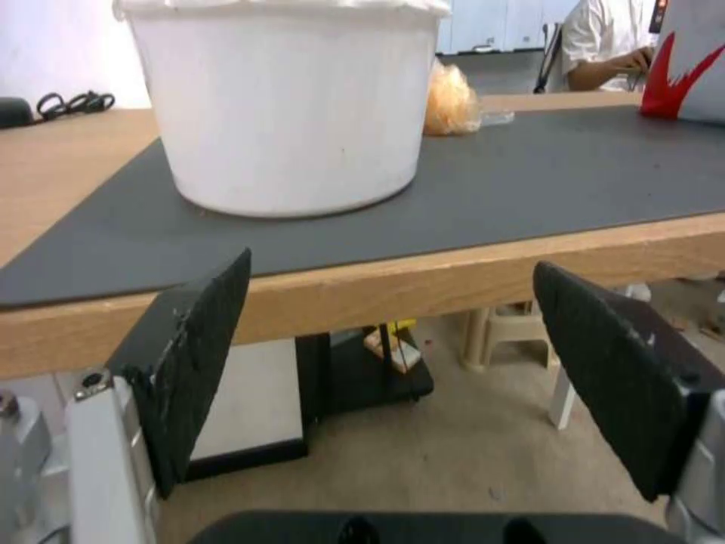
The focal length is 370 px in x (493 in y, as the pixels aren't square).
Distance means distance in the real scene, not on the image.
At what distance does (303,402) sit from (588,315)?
3.485ft

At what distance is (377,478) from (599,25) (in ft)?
6.335

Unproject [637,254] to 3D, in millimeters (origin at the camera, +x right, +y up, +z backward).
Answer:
(177, 9, -234)

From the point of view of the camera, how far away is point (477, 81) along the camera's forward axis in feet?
9.690

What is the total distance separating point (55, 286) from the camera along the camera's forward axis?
183 millimetres

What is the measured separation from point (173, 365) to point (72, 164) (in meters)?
0.394

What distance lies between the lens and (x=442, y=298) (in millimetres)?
219

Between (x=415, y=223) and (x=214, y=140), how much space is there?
0.428 ft

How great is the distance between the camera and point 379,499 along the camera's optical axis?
0.993 m

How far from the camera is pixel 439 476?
1.040 metres

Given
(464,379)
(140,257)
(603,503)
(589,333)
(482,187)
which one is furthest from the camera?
(464,379)

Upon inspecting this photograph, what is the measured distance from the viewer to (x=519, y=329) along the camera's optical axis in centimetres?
140.6

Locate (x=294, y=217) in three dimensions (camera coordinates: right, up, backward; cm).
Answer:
(-4.5, 2.8, -24.7)

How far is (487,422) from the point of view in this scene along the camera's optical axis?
117.4 cm

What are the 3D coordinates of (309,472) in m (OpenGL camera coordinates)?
(-0.151, -0.433, -1.056)

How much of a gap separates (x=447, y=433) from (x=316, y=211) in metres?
1.034

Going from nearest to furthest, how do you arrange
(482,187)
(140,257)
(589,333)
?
1. (589,333)
2. (140,257)
3. (482,187)

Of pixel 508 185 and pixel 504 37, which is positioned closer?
pixel 508 185

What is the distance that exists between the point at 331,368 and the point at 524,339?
76.1 centimetres

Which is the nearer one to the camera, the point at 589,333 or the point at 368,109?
the point at 589,333

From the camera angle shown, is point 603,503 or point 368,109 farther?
point 603,503

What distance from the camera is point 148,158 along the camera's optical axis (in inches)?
14.72

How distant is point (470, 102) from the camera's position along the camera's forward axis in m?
0.438
